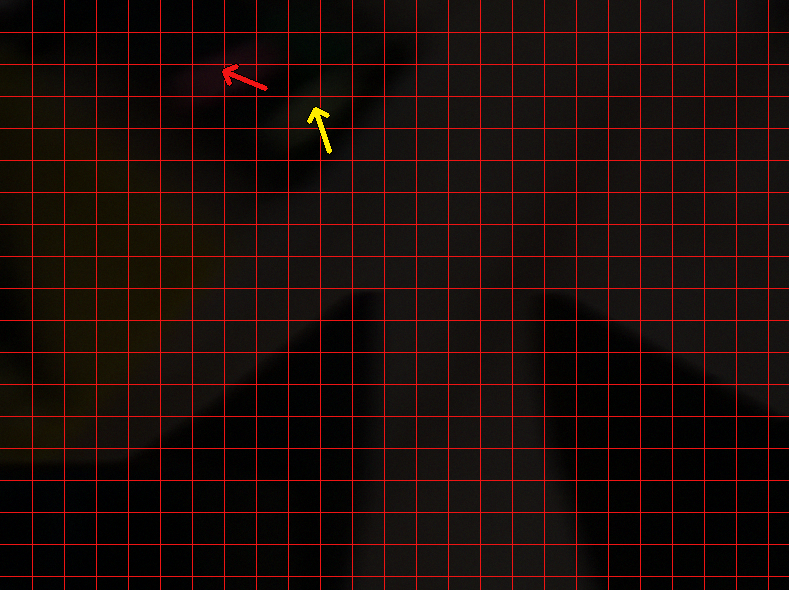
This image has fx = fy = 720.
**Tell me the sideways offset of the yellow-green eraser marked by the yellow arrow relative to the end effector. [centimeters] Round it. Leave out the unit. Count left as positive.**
5

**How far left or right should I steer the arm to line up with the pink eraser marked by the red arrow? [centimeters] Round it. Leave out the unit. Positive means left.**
10

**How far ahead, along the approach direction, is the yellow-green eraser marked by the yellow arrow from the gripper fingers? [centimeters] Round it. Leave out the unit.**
26

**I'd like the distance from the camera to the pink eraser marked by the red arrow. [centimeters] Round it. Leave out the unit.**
35

